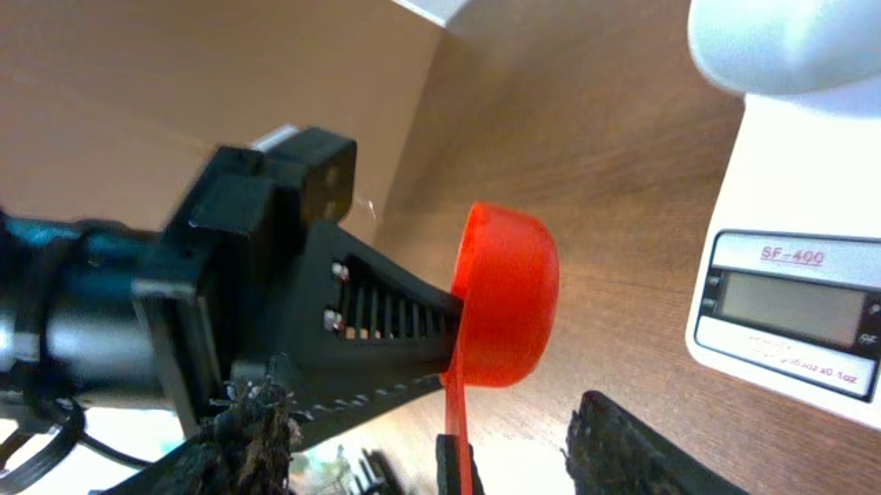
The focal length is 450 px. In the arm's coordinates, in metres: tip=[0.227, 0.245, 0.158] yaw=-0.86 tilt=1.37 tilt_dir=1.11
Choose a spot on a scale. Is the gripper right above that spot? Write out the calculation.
Scale: pixel (785, 316)
Where the gripper would land: below the picture
Offset right in the picture ≈ 0.013 m
Offset up in the picture ≈ 0.060 m
Picture right, in the arm's axes = (cos(yaw), sin(yaw)) = (cos(-0.86), sin(-0.86)) = (0.652, -0.758)
Picture up, in the arm's axes = (-sin(yaw), cos(yaw)) = (0.758, 0.652)
Move = offset right * picture right + offset up * picture up = 0.013 * (0.652, -0.758) + 0.060 * (0.758, 0.652) = (0.054, 0.029) m
New position = tip + move = (0.227, 0.245) + (0.054, 0.029) = (0.281, 0.274) m
Distance to move = sqrt(0.054^2 + 0.029^2) = 0.061 m
Lined up (within 0.02 m)? 0.061 >= 0.02, so no
